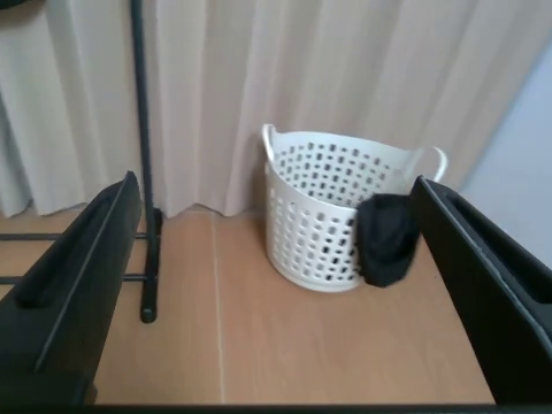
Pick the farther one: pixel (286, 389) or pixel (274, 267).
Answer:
Pixel (274, 267) is deeper.
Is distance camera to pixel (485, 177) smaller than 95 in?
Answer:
Yes
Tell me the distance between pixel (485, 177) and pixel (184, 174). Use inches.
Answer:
Roughly 37.5 in in a straight line.
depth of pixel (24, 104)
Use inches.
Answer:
Around 34.5 in.
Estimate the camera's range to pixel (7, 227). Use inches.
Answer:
Depth: 41.2 in.
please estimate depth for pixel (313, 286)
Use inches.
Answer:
Roughly 40.8 in.
